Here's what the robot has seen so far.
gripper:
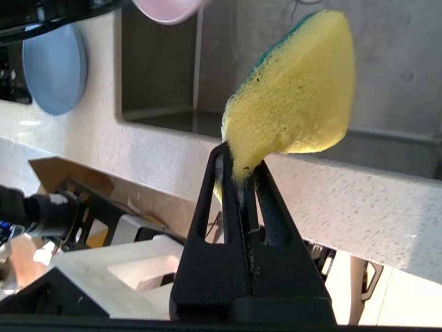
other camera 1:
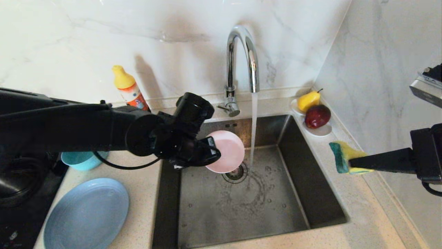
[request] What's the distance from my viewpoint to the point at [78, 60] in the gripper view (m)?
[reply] The z-distance from the camera to the point at [78, 60] in the gripper view is 0.531 m.
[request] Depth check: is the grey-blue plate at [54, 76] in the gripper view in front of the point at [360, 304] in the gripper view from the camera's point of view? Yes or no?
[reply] yes
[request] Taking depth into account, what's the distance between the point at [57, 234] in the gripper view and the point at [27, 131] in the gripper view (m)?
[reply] Between the point at [57, 234] in the gripper view and the point at [27, 131] in the gripper view, the distance is 0.270 m.
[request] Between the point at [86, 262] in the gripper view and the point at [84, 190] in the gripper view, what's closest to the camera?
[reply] When the point at [86, 262] in the gripper view and the point at [84, 190] in the gripper view are compared by distance to the camera, the closer is the point at [86, 262] in the gripper view.
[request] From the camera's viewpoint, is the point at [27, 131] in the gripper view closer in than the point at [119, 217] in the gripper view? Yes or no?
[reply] no
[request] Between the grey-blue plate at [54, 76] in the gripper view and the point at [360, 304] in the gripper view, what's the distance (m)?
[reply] In the real scene, the grey-blue plate at [54, 76] in the gripper view and the point at [360, 304] in the gripper view are separated by 1.110 m, point to point.
